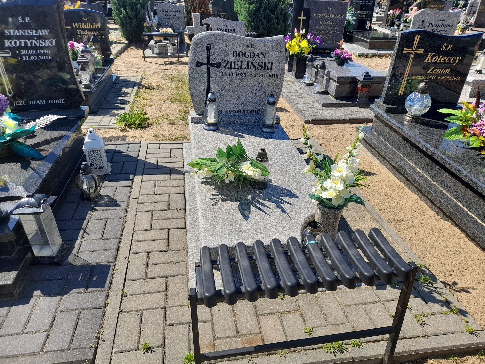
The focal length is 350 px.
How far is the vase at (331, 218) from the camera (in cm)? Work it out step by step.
Edges: (341, 207), (334, 240)
Actual size ≈ 18.0 cm
Size in pixels = √((341 − 334)² + (240 − 207)²) = 34 px
Distance from the camera = focal length × actual size ÷ size in pixels = 350 × 18.0 ÷ 34 = 185.3 cm
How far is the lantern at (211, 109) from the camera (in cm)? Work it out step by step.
Edges: (211, 92), (210, 131)
Actual size ≈ 32.2 cm
Size in pixels = √((211 − 210)² + (131 − 92)²) = 39 px
Distance from the camera = focal length × actual size ÷ size in pixels = 350 × 32.2 ÷ 39 = 289.0 cm
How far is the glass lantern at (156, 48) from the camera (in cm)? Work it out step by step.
Edges: (154, 39), (156, 54)
Actual size ≈ 30.9 cm
Size in pixels = √((156 − 154)² + (54 − 39)²) = 15 px
Distance from the camera = focal length × actual size ÷ size in pixels = 350 × 30.9 ÷ 15 = 721.0 cm
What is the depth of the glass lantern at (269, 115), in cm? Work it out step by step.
Edges: (271, 93), (268, 132)
Actual size ≈ 32.7 cm
Size in pixels = √((271 − 268)² + (132 − 93)²) = 39 px
Distance from the camera = focal length × actual size ÷ size in pixels = 350 × 32.7 ÷ 39 = 293.5 cm
